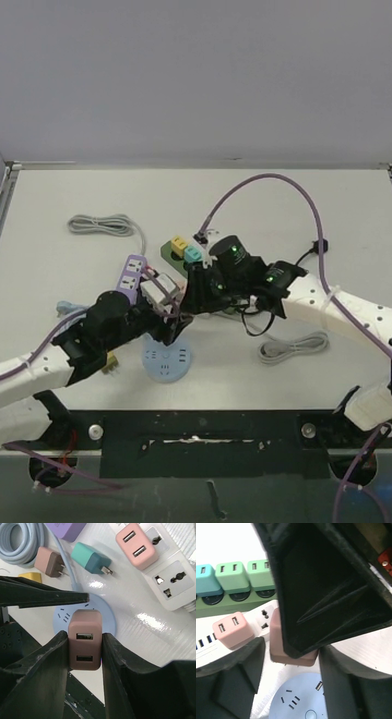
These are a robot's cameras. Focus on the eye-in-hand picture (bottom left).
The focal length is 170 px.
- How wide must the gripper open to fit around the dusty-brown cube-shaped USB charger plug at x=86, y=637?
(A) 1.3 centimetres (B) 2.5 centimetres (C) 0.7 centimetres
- B
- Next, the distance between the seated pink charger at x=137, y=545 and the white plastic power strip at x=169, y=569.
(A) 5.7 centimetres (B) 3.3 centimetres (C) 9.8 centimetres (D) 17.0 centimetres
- A
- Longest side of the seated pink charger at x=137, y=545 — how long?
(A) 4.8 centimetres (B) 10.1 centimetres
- A
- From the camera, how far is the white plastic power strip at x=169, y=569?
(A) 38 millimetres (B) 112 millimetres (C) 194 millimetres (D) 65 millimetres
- C
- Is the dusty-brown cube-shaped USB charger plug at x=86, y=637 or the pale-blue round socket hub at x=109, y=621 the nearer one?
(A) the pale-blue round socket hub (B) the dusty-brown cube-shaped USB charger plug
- B
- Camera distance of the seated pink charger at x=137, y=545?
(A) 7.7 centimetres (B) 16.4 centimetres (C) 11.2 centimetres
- B
